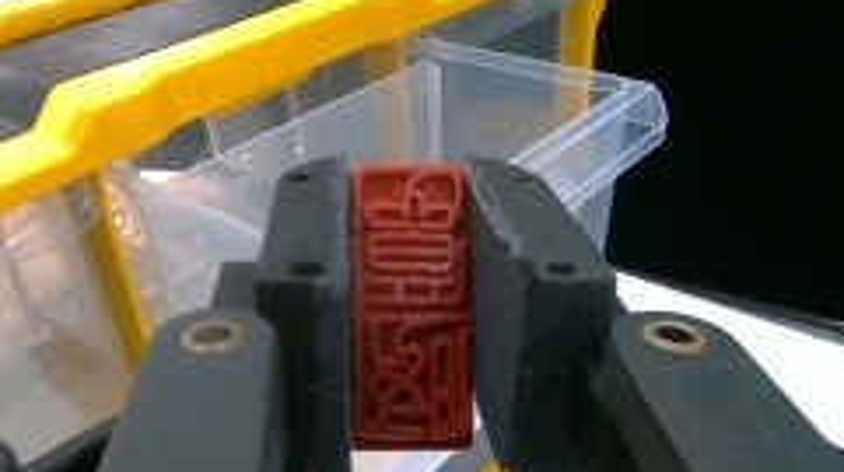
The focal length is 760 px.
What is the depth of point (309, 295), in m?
0.08
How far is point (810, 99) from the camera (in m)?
1.05
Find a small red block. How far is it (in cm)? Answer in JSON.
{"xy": [407, 197], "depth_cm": 10.9}
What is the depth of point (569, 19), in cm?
33.8
